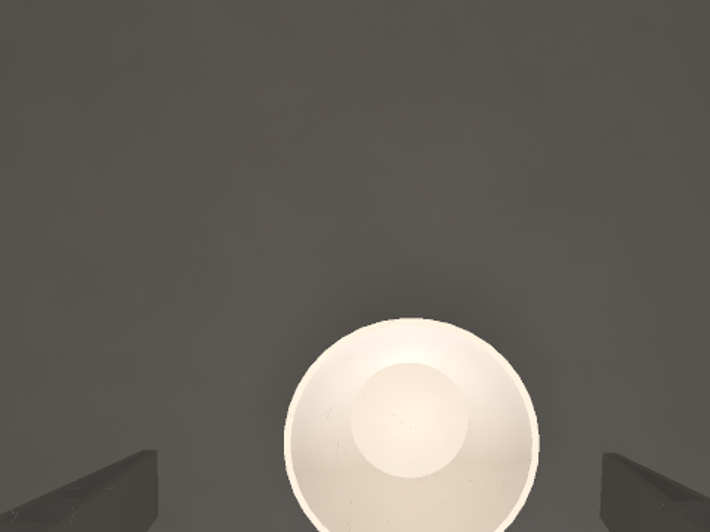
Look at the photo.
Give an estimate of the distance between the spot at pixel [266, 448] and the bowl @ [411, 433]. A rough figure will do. ~7 cm
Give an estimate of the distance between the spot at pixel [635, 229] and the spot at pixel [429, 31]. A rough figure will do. ~14 cm
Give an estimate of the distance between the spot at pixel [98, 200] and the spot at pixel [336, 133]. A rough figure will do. ~12 cm
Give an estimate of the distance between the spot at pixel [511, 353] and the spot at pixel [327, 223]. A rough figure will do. ~11 cm
